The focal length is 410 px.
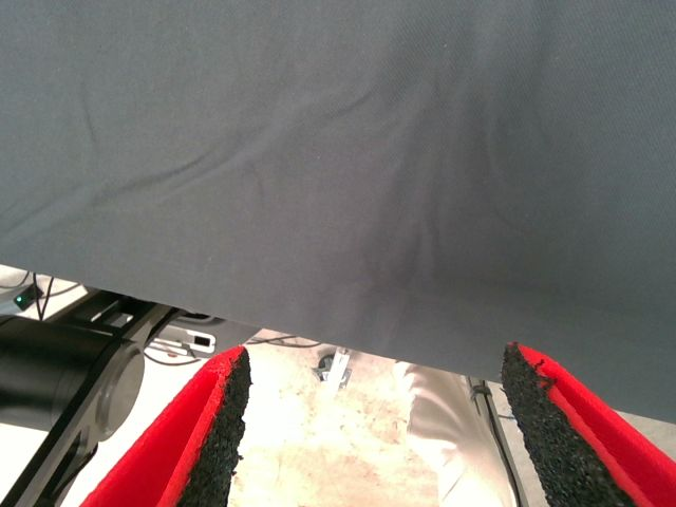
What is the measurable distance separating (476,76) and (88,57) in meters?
0.161

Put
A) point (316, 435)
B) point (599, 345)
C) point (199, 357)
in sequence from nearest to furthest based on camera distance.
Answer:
point (599, 345), point (199, 357), point (316, 435)

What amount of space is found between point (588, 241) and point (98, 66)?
237 millimetres

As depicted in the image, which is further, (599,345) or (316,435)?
(316,435)

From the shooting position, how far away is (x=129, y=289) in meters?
0.227

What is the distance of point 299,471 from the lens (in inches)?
78.68

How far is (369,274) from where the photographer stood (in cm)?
21.4

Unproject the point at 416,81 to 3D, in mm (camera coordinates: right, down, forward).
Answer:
(31, -74, 166)

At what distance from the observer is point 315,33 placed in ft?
0.521

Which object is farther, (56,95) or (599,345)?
(599,345)

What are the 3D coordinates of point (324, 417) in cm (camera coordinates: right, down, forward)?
(-6.9, 67.7, 176.8)

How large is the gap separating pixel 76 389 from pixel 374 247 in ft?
1.413

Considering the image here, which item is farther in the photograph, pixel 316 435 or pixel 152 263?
pixel 316 435

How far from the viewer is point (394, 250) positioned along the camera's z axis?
207 millimetres

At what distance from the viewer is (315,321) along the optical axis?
0.232 metres

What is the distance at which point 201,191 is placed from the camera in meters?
0.195

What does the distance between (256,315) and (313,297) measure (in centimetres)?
3.6

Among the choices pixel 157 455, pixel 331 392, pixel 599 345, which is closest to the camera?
pixel 157 455

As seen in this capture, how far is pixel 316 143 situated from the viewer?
0.181 meters

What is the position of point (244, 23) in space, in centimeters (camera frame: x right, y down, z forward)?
(-3.8, -9.4, 15.8)

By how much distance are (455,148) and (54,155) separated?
0.609 ft

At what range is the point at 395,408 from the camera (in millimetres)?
1711

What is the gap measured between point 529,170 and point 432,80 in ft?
0.198
